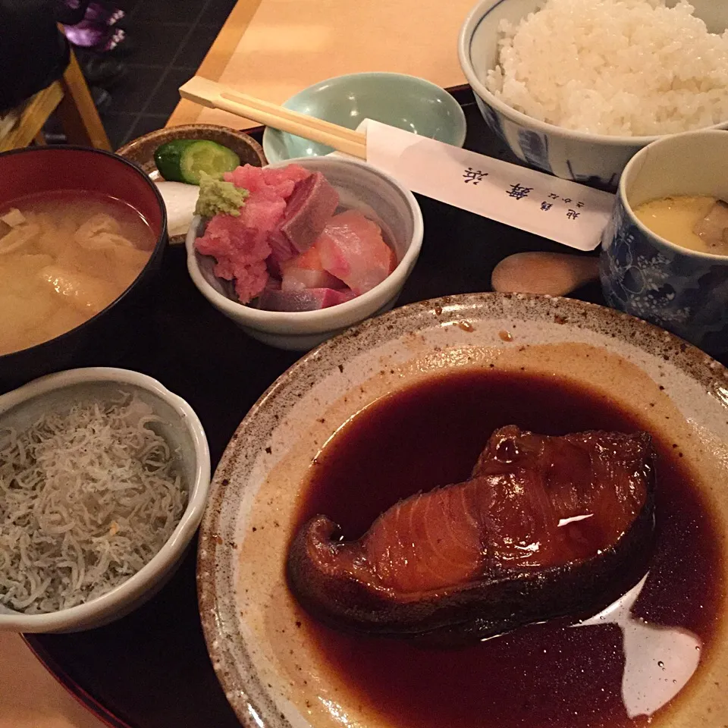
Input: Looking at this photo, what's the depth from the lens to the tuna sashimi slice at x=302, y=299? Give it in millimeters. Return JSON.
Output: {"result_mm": 423}
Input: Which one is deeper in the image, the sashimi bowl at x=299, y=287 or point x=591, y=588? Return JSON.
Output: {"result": "sashimi bowl at x=299, y=287"}
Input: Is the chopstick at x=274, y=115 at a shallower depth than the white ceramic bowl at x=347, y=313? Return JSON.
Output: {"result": false}
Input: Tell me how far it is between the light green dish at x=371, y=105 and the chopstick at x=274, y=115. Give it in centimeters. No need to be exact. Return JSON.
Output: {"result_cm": 7}
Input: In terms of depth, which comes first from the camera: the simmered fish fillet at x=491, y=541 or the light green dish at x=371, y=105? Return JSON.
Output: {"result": "simmered fish fillet"}
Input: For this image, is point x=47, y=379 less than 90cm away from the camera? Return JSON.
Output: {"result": true}
